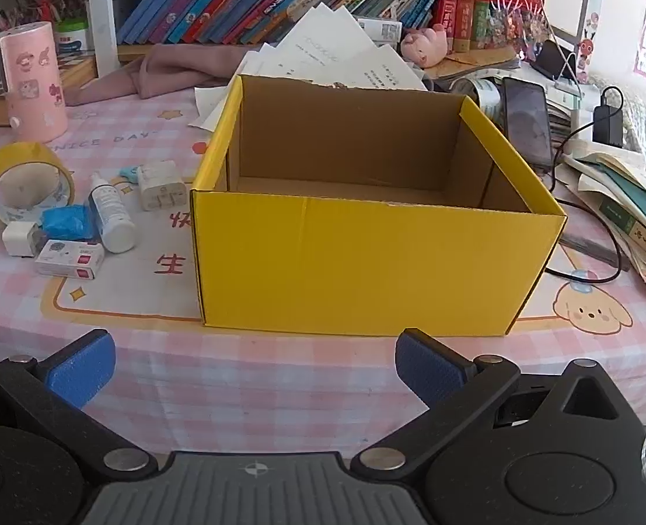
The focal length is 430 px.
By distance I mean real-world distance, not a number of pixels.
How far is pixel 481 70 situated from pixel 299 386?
61.3cm

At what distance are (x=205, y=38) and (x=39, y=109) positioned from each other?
405mm

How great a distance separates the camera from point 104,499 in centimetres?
4.5

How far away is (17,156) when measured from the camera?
0.315m

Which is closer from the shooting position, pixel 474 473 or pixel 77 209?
pixel 474 473

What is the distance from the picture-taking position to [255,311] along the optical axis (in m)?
0.297

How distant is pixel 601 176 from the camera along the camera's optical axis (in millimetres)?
489

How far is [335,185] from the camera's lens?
18.48 inches

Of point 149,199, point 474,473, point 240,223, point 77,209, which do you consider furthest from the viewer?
point 149,199

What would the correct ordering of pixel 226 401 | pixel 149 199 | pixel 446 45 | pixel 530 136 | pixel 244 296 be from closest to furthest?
pixel 244 296 < pixel 226 401 < pixel 149 199 < pixel 530 136 < pixel 446 45

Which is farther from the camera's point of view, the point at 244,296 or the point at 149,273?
the point at 149,273

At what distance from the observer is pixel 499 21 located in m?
0.702

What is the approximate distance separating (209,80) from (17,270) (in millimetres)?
479

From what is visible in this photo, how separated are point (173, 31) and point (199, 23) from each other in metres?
0.057

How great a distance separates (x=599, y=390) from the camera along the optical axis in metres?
0.078

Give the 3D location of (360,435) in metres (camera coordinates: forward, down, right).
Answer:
(0.357, 0.149, 0.036)

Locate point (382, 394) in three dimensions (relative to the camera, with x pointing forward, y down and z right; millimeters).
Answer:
(318, 100, 47)

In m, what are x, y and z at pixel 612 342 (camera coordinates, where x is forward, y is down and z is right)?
(0.338, 0.079, 0.274)

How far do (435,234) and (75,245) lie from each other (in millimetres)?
290

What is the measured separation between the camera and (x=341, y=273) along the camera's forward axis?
0.274 metres

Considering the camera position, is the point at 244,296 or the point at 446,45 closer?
the point at 244,296

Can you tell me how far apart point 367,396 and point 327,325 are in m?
0.066

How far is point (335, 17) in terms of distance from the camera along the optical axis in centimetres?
67.6
